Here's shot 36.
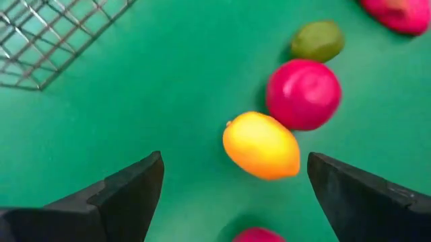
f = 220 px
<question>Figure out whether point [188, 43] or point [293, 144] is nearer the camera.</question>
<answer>Point [293, 144]</answer>
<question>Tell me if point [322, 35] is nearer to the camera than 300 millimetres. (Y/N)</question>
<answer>Y</answer>
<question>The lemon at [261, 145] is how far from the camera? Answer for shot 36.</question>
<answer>About 181 millimetres</answer>
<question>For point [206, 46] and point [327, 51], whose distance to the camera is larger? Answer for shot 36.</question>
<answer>Point [206, 46]</answer>
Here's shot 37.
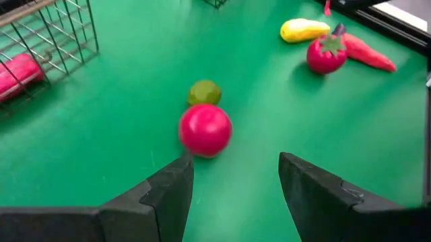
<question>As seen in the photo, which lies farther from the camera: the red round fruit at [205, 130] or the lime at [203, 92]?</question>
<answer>The lime</answer>
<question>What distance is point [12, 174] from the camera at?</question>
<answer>About 242 millimetres</answer>
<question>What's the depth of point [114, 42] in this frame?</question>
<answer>About 364 millimetres</answer>
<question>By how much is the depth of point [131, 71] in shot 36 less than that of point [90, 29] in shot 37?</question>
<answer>128 millimetres</answer>
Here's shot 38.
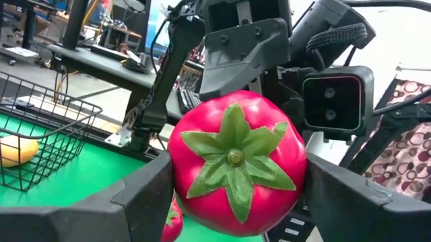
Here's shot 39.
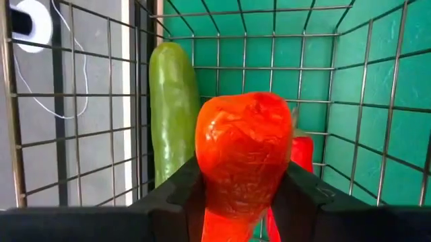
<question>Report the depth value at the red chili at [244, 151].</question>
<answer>About 72 millimetres</answer>
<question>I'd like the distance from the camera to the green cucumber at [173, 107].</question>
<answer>About 171 millimetres</answer>
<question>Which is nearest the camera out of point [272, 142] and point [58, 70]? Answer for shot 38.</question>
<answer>Point [272, 142]</answer>
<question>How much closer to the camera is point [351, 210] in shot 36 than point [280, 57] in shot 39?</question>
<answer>110 millimetres</answer>
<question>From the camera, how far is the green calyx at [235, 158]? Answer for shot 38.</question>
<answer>About 89 millimetres</answer>
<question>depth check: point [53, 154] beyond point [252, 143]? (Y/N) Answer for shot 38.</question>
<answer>Y</answer>
